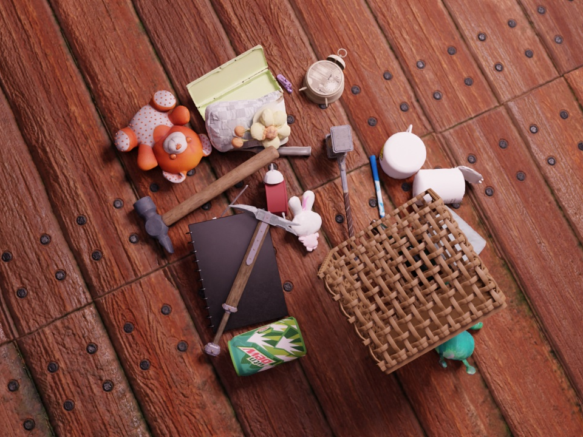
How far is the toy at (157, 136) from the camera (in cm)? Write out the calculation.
Edges: (136, 113), (193, 169)
Actual span parallel to the image plane: about 16.9 cm
Apparent span = sqrt((193 - 136)^2 + (169 - 113)^2) = 80 px
Focal length: about 560 px
Distance from the camera = focal length * actual span / apparent span = 560 * 16.9 / 80 = 118.3 cm
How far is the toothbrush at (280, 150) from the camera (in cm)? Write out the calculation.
Edges: (234, 149), (311, 149)
Actual span parallel to the image plane: about 16.9 cm
Apparent span = 311 - 234 = 77 px
Distance from the camera = focal length * actual span / apparent span = 560 * 16.9 / 77 = 122.9 cm
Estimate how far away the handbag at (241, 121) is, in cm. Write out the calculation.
Edges: (207, 132), (286, 117)
Actual span parallel to the image plane: about 17.0 cm
Apparent span = sqrt((286 - 207)^2 + (132 - 117)^2) = 80 px
Distance from the camera = focal length * actual span / apparent span = 560 * 17.0 / 80 = 119.0 cm
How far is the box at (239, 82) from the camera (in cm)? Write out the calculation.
Edges: (192, 101), (268, 66)
Actual span parallel to the image plane: about 18.2 cm
Apparent span = sqrt((268 - 192)^2 + (101 - 66)^2) = 84 px
Distance from the camera = focal length * actual span / apparent span = 560 * 18.2 / 84 = 121.3 cm
